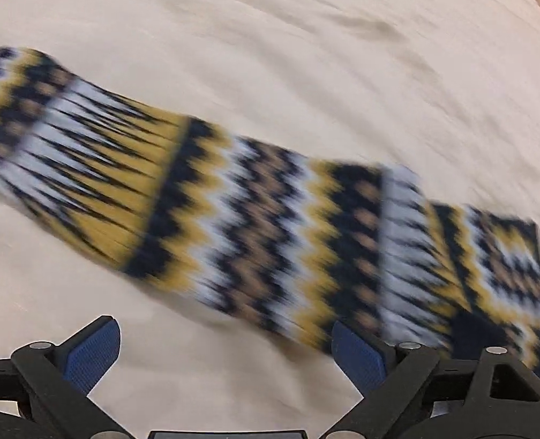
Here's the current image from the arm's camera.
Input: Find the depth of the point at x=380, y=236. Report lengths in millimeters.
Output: About 231 mm.
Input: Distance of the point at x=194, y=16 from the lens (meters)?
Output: About 0.304 m.
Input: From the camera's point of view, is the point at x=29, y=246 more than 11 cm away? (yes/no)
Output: Yes.
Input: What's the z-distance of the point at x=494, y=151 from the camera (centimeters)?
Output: About 37.4 cm.
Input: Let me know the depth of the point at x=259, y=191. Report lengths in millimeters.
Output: About 222 mm.
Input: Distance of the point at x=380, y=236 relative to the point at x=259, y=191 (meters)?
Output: About 0.076 m.
